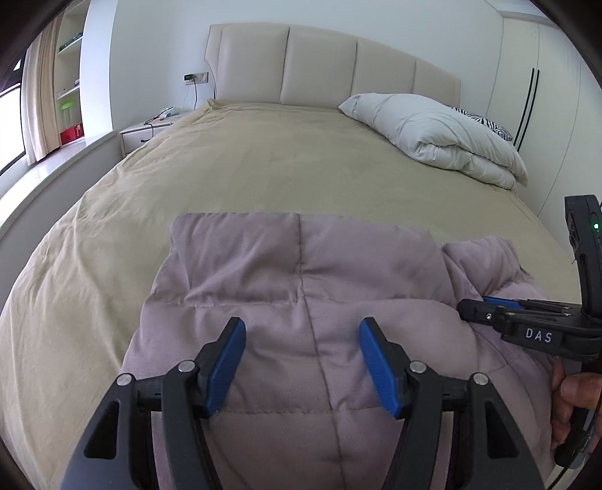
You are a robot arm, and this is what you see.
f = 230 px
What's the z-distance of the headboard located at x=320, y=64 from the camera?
approximately 1127 millimeters
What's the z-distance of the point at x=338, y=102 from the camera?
approximately 1277 millimeters
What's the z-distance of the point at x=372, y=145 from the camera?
approximately 772 millimeters
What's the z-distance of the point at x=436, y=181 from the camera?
approximately 593 millimeters
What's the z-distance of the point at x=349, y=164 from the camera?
approximately 556 millimeters
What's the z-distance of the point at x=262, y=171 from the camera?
approximately 453 millimeters
